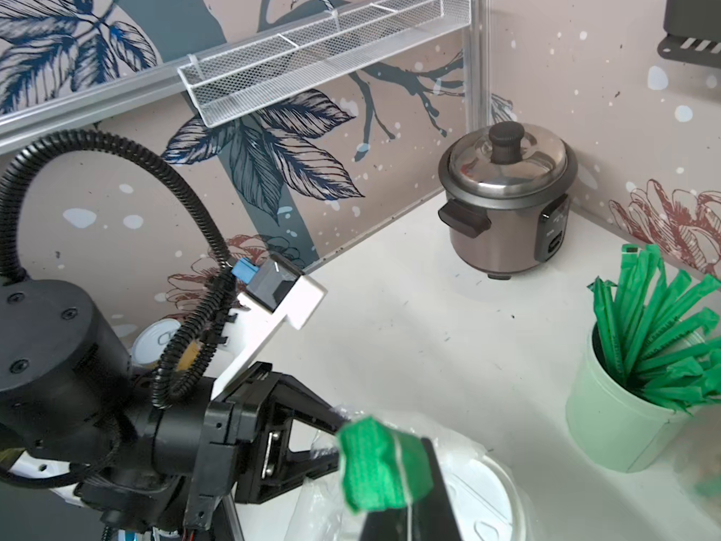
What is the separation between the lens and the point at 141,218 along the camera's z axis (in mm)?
612

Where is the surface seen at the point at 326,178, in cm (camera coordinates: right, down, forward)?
(-6.2, -17.2, 72.9)

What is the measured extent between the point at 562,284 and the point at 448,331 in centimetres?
20.5

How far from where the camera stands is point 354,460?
81 mm

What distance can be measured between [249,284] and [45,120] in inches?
15.87

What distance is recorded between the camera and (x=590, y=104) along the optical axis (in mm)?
572

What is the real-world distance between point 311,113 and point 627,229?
0.62 meters

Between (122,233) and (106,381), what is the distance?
466mm

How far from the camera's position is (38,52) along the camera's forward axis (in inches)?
18.24

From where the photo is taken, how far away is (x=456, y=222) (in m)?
0.52

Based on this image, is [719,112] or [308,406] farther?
[719,112]

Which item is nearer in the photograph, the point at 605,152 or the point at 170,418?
the point at 170,418

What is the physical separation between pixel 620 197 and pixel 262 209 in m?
0.66

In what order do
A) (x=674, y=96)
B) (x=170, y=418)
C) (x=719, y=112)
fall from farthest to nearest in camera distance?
(x=674, y=96) → (x=719, y=112) → (x=170, y=418)

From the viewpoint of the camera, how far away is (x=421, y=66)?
0.69 meters

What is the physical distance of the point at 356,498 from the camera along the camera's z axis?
77mm

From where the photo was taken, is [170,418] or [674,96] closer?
[170,418]

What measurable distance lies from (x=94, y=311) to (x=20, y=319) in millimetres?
29

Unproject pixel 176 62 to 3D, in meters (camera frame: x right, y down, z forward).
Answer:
(-0.238, -0.257, 0.504)

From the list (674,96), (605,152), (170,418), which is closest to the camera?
(170,418)

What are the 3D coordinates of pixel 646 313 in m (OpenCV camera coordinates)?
(0.286, 0.041, 0.329)

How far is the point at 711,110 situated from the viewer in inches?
16.87

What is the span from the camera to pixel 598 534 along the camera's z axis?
0.37 m
